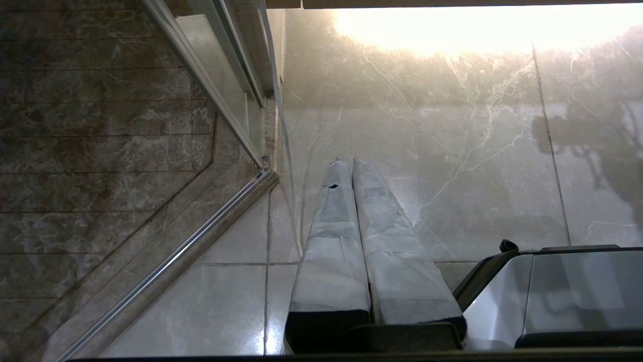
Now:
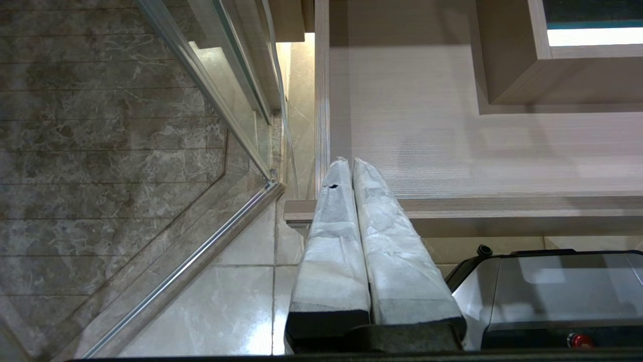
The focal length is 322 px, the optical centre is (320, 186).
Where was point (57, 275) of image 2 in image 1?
[22, 276]
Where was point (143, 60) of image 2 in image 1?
[124, 38]
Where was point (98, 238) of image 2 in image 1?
[69, 234]
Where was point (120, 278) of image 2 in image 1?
[94, 279]
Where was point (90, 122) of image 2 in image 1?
[64, 105]
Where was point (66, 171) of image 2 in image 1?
[35, 159]
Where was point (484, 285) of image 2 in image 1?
[514, 285]
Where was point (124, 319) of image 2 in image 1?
[96, 325]
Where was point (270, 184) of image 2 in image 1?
[262, 172]
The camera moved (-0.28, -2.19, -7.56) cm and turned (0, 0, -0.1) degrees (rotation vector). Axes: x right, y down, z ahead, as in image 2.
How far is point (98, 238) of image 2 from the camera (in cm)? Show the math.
Match in image 1: (69, 234)
Lens distortion: small
With the camera's turn undone = (69, 234) rotated by (0, 0, 0.1) degrees = (69, 234)
Disparity in x = 69 - 98 = -29 px
Pixels from centre = 69 - 320 = -251 px
Depth = (focal length · move right - pixels from centre · move ahead) / disparity = (322 · (-0.28) - (-251) · (-7.56)) / (-29) = (-90.16 - 1897.56) / (-29) = -1987.72 / (-29) = 68.5 cm
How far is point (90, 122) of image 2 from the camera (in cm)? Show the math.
Match in image 1: (64, 105)
Lens distortion: small
With the camera's turn undone = (64, 105) rotated by (0, 0, 0.1) degrees = (64, 105)
Disparity in x = 64 - 90 = -26 px
Pixels from centre = 64 - 320 = -256 px
Depth = (focal length · move right - pixels from centre · move ahead) / disparity = (322 · (-0.28) - (-256) · (-7.56)) / (-26) = (-90.16 - 1935.36) / (-26) = -2025.52 / (-26) = 77.9 cm
